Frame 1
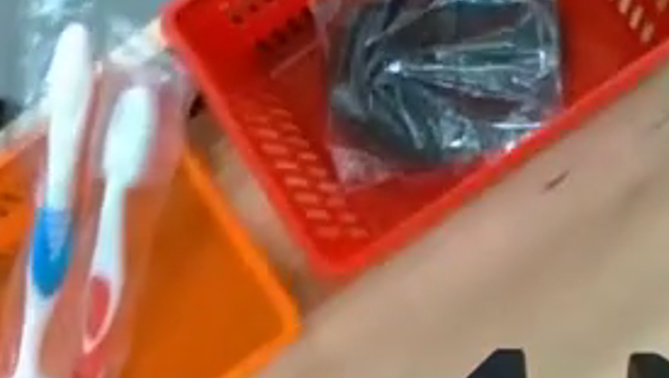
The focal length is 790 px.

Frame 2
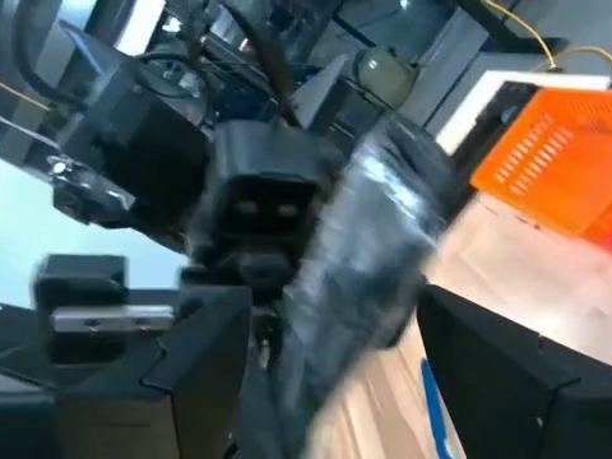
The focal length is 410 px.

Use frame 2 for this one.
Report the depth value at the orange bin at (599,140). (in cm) approximately 37.2 cm
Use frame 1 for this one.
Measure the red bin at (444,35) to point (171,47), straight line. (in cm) approximately 9.4 cm
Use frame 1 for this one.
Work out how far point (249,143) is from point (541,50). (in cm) approximately 11.0 cm
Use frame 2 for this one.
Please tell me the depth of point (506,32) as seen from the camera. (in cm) approximately 232.0 cm
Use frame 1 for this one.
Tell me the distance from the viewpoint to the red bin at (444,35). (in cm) approximately 29.6 cm
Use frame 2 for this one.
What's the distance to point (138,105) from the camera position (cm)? approximately 22.4 cm
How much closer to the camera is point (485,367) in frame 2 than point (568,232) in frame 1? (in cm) 21.2 cm
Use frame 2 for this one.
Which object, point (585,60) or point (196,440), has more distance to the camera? point (585,60)
